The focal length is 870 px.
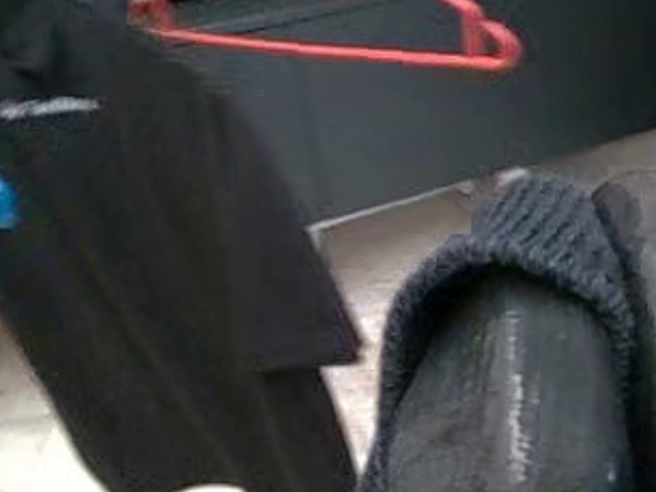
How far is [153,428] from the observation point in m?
0.90

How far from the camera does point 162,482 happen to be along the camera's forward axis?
0.96 metres

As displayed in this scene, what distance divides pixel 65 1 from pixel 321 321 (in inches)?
11.00

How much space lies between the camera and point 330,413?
2.565 feet

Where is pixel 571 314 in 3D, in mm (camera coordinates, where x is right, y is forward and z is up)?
(18, 62, -5)

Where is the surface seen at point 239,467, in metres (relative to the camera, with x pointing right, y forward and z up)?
(-0.082, 0.858, -0.212)

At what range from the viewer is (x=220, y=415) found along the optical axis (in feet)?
2.65

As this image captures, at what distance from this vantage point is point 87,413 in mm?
915

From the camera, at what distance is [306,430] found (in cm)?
78.0

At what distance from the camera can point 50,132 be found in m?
0.67

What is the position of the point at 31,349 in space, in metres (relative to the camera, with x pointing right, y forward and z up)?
(-0.274, 0.875, -0.097)

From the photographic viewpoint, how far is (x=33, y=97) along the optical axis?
2.163 ft

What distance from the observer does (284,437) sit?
77.6cm
